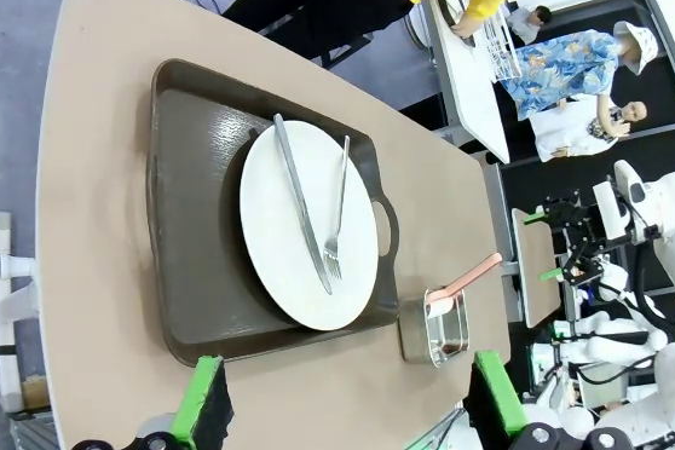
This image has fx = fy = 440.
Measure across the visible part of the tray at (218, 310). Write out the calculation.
Real size ≈ 28.1 cm
Edge pixels: (255, 88), (289, 346)
Apparent size = √((289 - 255)² + (346 - 88)²) = 260 px
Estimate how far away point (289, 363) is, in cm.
47.4
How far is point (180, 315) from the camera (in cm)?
37.2
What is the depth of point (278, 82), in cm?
54.0
